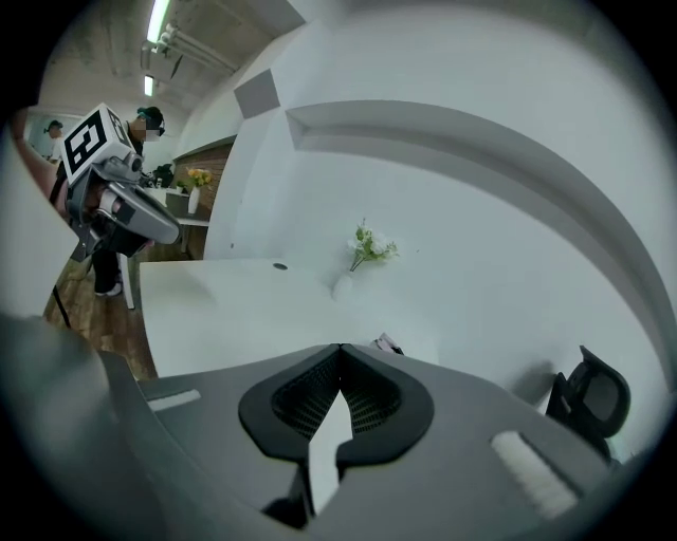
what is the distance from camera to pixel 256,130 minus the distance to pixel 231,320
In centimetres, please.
32.3
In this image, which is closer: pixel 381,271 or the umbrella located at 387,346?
umbrella located at 387,346
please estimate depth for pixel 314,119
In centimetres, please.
60.9
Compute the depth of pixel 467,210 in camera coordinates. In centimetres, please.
42.3
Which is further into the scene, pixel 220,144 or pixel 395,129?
pixel 220,144
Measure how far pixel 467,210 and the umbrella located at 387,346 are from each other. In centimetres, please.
48.4
